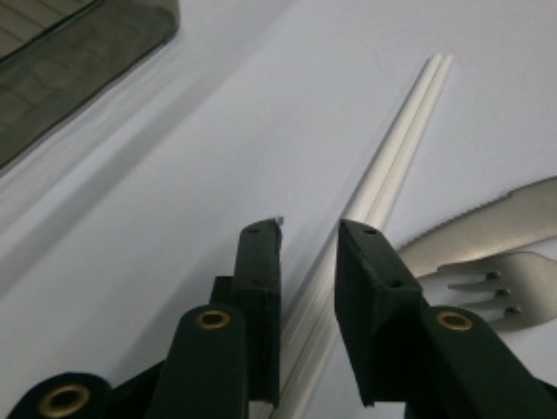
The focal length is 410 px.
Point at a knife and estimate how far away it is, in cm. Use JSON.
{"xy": [552, 206], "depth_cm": 15.1}
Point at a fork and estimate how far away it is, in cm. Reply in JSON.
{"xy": [531, 280], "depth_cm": 13.6}
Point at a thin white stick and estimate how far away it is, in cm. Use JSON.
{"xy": [308, 339], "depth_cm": 10.6}
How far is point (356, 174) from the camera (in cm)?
15.0
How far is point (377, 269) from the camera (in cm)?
7.4
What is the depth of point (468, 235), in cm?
14.2
